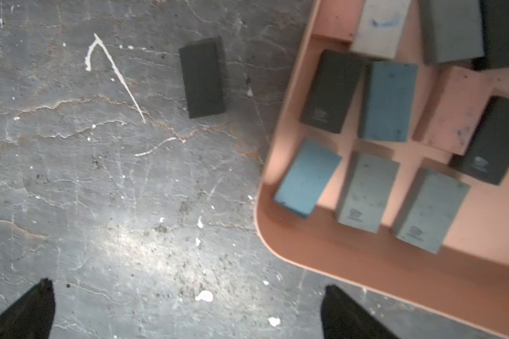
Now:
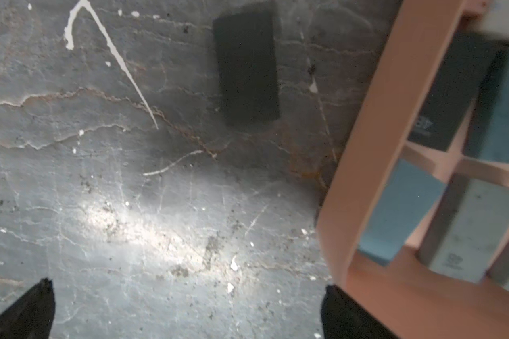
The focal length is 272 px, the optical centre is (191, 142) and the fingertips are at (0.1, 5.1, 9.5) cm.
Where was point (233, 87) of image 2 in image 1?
[194, 93]
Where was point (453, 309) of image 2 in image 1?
[361, 255]
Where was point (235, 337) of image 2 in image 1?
[203, 283]
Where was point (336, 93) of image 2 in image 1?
[265, 96]
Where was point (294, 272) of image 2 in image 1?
[244, 229]
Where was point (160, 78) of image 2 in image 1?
[146, 88]
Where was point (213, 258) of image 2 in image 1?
[184, 218]
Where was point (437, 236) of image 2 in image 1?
[343, 197]
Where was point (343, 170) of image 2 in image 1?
[273, 150]
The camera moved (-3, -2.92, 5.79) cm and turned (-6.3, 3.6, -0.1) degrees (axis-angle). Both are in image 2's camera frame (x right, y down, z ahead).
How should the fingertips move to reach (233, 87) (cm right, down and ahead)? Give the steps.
Same point in image 1: (194, 93)
Lens distortion: small
Without the rotation = (194, 93) rotated by (6.3, -3.6, 0.1) degrees = (177, 61)
Shift in x = 177 - 233 = -56 px
Pixels from centre = 177 - 191 = -14 px
Depth = (focal length * move right - pixels from centre * move ahead) / shift = (272 * (-3) - (-14) * 5.79) / (-56) = (-816 - (-81.06)) / (-56) = -734.94 / (-56) = 13.1 cm
Right of the camera: about 2.0 cm
Down from the camera: about -2.5 cm
From the fingertips = (right, down, depth) - fingertips = (2.0, -2.5, 13.1) - (0.1, 5.1, 9.5) = (1.9, -7.6, 3.6) cm
If I closed now, would that point be between the fingertips? no
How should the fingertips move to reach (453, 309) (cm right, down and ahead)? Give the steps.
Same point in image 1: (361, 255)
Lens distortion: small
Without the rotation = (361, 255) rotated by (6.3, -3.6, 0.1) degrees = (332, 218)
Shift in x = 332 - 453 = -121 px
Pixels from centre = 332 - 191 = 141 px
Depth = (focal length * move right - pixels from centre * move ahead) / shift = (272 * (-3) - 141 * 5.79) / (-121) = (-816 - 816.39) / (-121) = -1632.39 / (-121) = 13.5 cm
Right of the camera: about 13.1 cm
Down from the camera: about 7.8 cm
From the fingertips = (right, down, depth) - fingertips = (13.1, 7.8, 13.5) - (0.1, 5.1, 9.5) = (13.0, 2.7, 4.0) cm
If I closed now, would that point be between the fingertips? no
